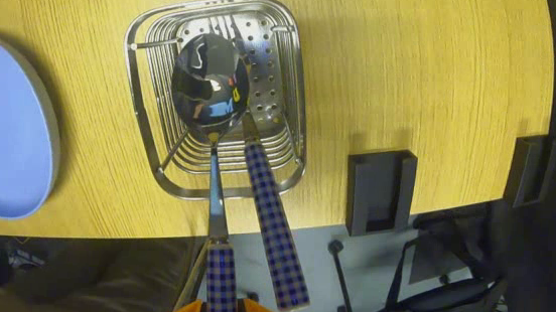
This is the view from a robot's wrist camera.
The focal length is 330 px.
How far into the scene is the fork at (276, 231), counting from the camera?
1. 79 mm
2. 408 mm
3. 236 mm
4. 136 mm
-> 4. 136 mm
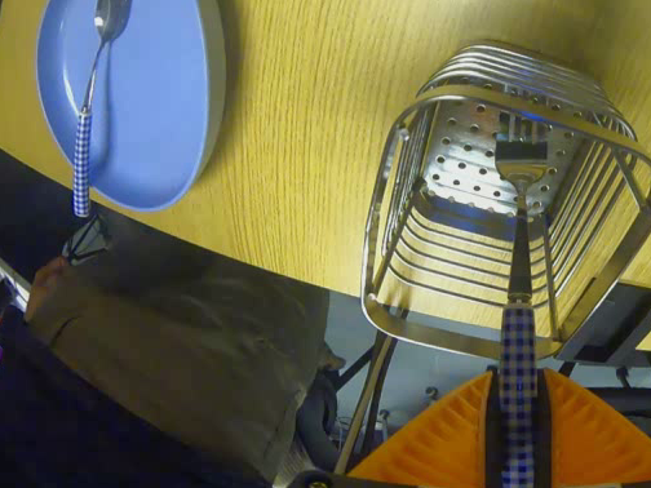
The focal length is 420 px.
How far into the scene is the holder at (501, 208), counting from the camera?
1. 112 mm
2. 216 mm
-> 2. 216 mm
